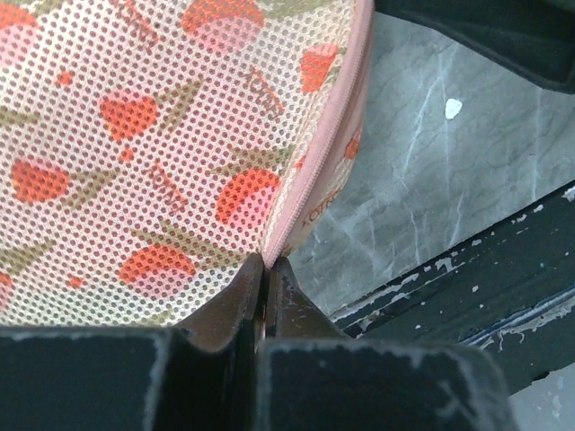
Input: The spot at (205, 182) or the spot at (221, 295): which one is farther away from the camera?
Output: spot at (205, 182)
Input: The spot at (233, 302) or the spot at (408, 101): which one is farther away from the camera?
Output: spot at (408, 101)
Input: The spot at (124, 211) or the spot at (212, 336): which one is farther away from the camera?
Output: spot at (124, 211)
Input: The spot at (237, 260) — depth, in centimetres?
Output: 15.5
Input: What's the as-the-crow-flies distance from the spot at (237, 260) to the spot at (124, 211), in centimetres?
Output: 4.9
